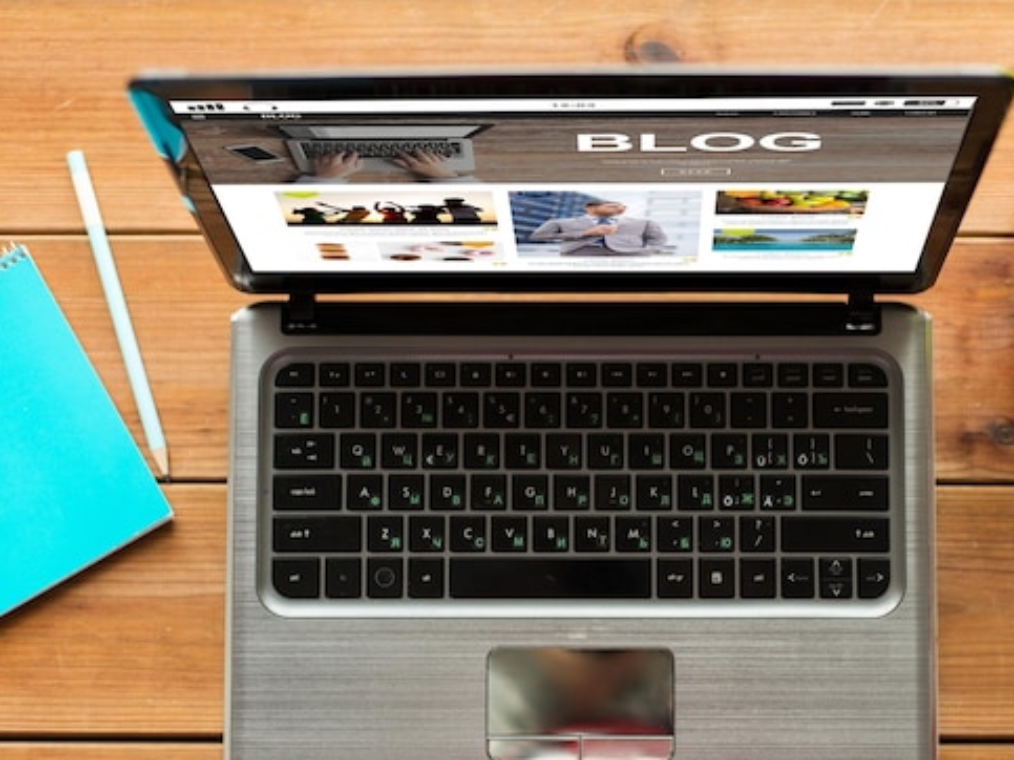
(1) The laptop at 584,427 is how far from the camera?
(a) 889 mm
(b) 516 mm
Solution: (a) 889 mm
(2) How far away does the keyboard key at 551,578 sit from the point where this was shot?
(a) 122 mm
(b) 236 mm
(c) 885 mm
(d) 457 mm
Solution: (c) 885 mm
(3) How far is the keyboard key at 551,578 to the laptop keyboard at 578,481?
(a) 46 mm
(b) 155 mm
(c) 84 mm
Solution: (a) 46 mm
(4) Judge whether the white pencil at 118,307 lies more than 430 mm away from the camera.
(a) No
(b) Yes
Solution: (b) Yes
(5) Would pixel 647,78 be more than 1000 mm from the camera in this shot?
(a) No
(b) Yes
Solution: (a) No
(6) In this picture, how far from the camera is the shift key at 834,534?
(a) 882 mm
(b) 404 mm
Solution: (a) 882 mm
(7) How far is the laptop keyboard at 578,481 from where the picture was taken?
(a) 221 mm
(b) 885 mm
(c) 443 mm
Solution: (b) 885 mm
